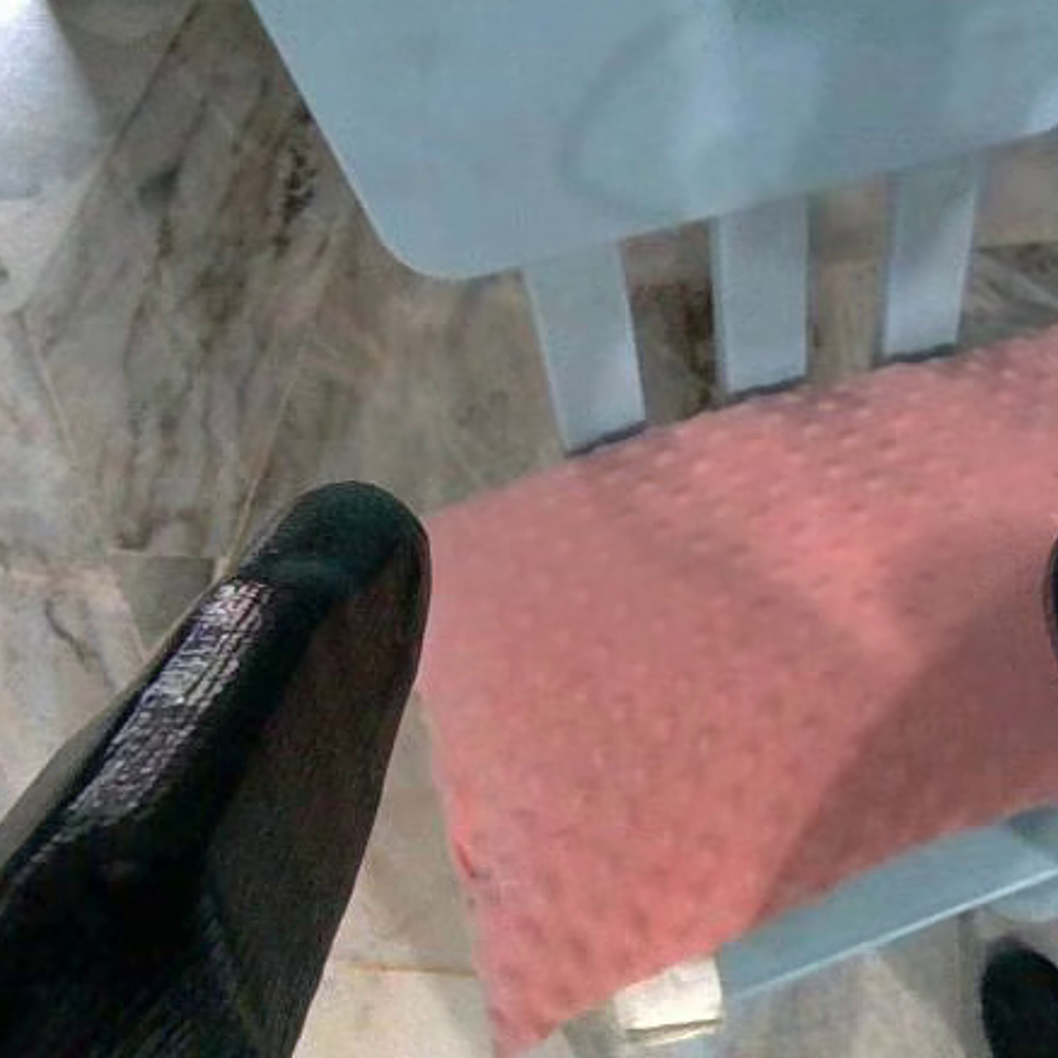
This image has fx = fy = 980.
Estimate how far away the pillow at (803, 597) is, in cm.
44.5
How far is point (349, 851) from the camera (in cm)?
8.4
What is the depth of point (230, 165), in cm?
105.8
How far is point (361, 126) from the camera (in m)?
0.350
